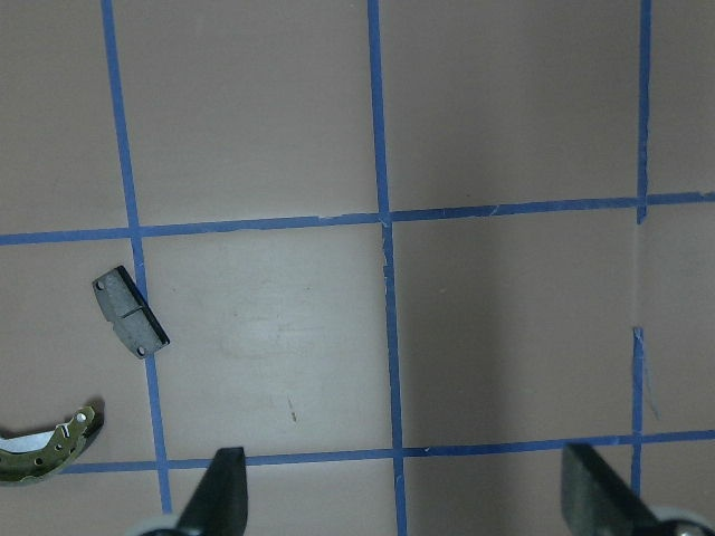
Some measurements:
Question: So how far away from us is point (615, 508) in this picture?
(A) 2.7 in (B) 1.7 in (C) 1.0 in (D) 4.5 in
Answer: (D) 4.5 in

Question: Could you estimate how far point (487, 268) is from the camera?
(A) 19.7 in (B) 42.1 in (C) 28.8 in
Answer: (A) 19.7 in

Question: What depth would a depth sensor at the camera report for point (342, 367)?
(A) 20.2 in (B) 12.7 in
Answer: (A) 20.2 in

Question: camera to point (295, 63) distance pls
(A) 26.9 in (B) 18.6 in
Answer: (B) 18.6 in

Question: Give the depth of point (368, 143) relative to the camera.
(A) 19.0 in (B) 10.0 in (C) 5.3 in
Answer: (A) 19.0 in

Question: From where this photo was taken, how far away is point (668, 299)?
(A) 48.2 in (B) 12.7 in (C) 30.9 in (D) 19.8 in
Answer: (D) 19.8 in

Question: Is point (177, 391) out past 43 in from the camera?
(A) Yes (B) No
Answer: (B) No

